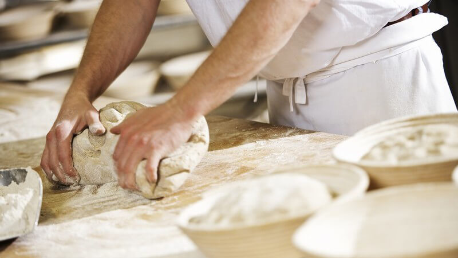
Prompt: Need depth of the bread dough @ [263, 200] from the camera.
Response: 1.11 m.

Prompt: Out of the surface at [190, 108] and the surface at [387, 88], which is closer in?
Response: The surface at [190, 108].

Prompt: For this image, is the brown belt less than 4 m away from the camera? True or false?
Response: True.

